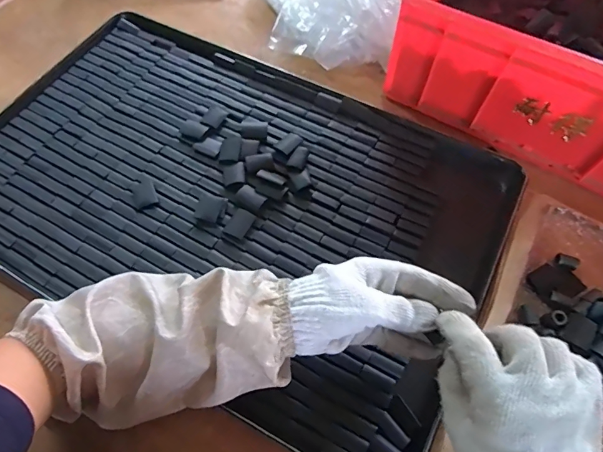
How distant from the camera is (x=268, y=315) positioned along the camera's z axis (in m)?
0.299

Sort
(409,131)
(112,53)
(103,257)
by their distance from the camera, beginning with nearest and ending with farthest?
(103,257) → (409,131) → (112,53)

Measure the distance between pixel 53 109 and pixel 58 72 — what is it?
0.062 metres

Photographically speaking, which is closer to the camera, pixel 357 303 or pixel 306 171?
pixel 357 303

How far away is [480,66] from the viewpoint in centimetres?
47.9

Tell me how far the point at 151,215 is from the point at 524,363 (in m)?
0.371

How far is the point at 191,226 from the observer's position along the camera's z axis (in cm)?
45.0

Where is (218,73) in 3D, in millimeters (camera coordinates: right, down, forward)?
(-113, -203, 572)

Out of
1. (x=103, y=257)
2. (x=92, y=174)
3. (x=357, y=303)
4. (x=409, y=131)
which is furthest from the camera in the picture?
(x=409, y=131)

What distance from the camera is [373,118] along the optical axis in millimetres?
534

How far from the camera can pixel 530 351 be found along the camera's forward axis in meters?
0.269

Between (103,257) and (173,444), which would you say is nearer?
(173,444)

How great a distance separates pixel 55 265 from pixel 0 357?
0.466ft

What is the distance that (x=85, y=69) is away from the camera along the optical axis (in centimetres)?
56.5

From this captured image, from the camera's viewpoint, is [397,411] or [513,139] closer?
[397,411]

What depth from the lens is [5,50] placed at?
1.974 ft

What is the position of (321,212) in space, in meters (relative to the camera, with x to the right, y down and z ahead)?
(0.021, -0.014, 0.467)

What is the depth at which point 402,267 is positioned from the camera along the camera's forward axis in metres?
0.340

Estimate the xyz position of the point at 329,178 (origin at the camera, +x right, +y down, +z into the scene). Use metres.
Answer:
(0.031, -0.054, 0.490)

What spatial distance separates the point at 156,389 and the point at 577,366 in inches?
11.65

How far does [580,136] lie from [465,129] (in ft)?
0.397

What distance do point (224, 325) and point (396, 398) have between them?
185mm

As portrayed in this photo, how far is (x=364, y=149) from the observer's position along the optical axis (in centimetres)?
51.6
